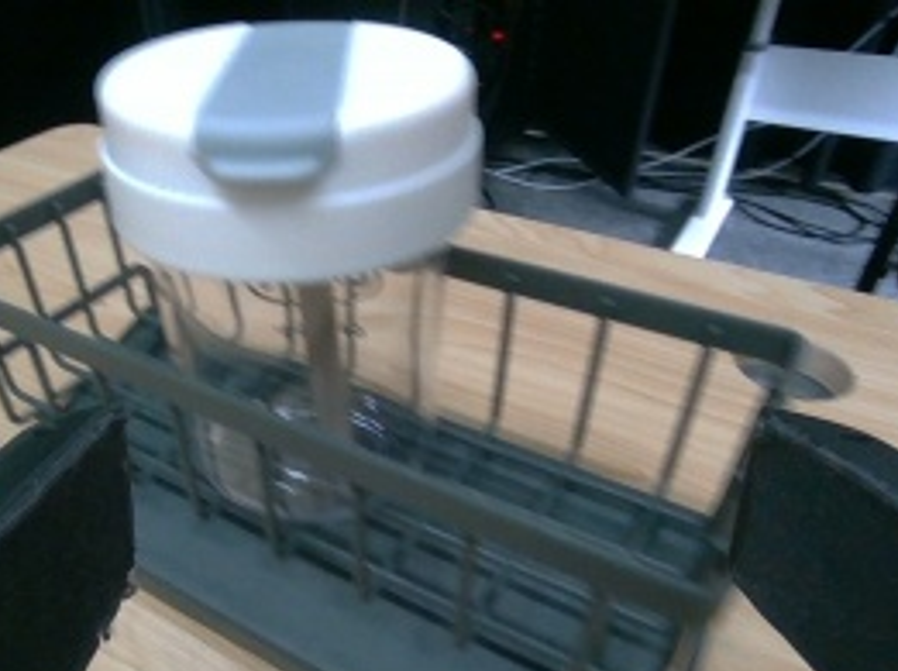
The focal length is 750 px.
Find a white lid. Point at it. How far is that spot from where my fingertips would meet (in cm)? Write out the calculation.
Where the fingertips would meet: at (415, 456), depth ≈ 11.2 cm
White lid: at (294, 146), depth ≈ 12.9 cm
Forward = object depth - fingertip depth = 12.9 - 11.2 = 1.7 cm
Right of the fingertips ≈ -2.0 cm
Down from the fingertips ≈ -5.2 cm
Total distance = √(forward² + right² + down²) = √(1.7² + (-2.0)² + (-5.2)²) = 5.8 cm
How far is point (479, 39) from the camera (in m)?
1.813
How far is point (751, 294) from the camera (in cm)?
38.8
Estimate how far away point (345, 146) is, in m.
0.132
